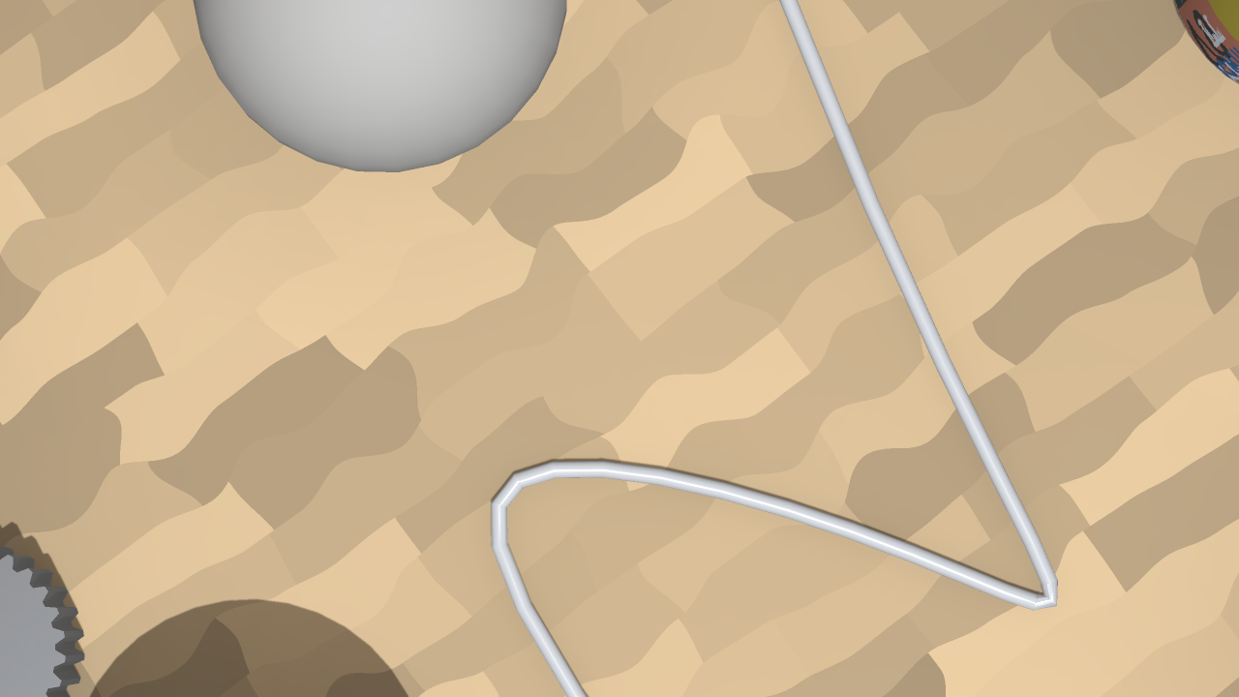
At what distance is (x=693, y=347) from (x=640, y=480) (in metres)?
0.03

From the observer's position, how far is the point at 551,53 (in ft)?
1.97

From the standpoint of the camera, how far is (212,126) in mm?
638

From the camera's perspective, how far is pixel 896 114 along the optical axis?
638 mm

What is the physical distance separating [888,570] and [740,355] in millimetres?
49

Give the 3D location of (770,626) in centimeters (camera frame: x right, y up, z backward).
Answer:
(2.8, -5.2, -63.1)

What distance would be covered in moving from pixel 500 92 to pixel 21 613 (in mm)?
128

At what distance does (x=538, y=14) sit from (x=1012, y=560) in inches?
5.41

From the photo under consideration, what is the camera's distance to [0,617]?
60.9cm

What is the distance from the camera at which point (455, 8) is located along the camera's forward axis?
1.893 feet

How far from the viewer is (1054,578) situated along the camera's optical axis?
0.63 metres

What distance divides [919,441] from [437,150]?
0.11m

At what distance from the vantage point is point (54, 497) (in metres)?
0.63

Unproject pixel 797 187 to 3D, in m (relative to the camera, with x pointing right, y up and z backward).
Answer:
(0.033, 0.030, -0.637)

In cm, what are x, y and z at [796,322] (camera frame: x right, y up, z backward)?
(3.3, 0.5, -63.5)

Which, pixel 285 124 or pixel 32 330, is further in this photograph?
pixel 32 330

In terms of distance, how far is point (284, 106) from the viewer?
0.59 meters

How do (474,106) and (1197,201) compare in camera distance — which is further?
(1197,201)

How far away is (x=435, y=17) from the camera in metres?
0.58

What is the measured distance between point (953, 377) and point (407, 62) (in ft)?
0.41

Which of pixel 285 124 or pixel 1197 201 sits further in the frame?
pixel 1197 201
